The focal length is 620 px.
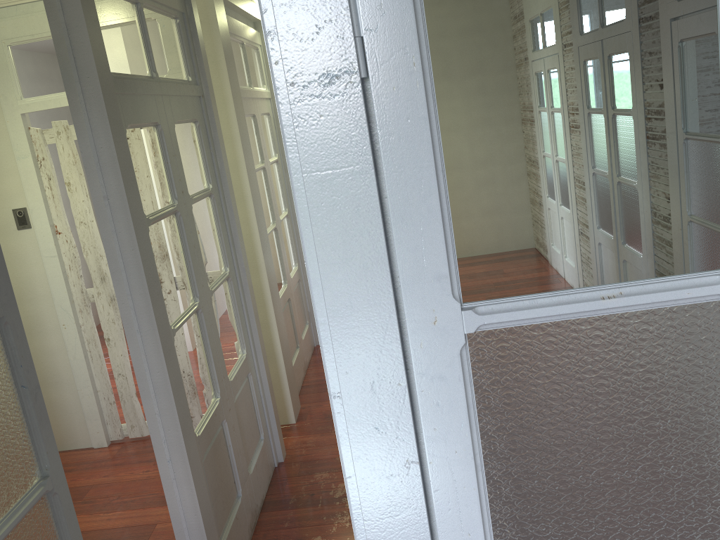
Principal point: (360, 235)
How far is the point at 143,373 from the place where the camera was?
2.20m

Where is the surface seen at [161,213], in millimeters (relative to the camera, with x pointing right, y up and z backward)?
(-782, 86, -2451)

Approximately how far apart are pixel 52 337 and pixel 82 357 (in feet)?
0.76

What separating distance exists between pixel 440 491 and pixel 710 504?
0.39 metres

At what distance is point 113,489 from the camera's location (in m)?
3.58

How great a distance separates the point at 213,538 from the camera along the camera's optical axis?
2.39m

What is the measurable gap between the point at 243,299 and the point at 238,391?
51 centimetres

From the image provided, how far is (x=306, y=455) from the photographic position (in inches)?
142

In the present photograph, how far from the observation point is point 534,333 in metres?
0.87

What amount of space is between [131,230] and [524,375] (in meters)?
1.59

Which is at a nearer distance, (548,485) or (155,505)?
(548,485)

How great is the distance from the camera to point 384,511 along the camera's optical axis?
91cm

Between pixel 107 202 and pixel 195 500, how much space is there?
114cm

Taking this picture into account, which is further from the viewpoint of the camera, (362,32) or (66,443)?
(66,443)

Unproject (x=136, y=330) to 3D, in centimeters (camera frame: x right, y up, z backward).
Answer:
(-78, -33, -216)

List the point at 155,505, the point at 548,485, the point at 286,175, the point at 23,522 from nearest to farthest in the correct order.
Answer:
the point at 548,485
the point at 23,522
the point at 155,505
the point at 286,175

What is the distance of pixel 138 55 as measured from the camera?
5.38 m

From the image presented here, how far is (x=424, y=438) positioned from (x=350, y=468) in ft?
0.39

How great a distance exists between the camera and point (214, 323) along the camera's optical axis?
2.88 meters

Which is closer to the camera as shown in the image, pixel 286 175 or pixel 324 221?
pixel 324 221

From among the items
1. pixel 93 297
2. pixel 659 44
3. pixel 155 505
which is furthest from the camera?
pixel 93 297

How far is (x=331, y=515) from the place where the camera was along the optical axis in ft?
9.96

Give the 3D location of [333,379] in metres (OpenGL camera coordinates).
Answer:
(-0.04, -0.20, -0.88)
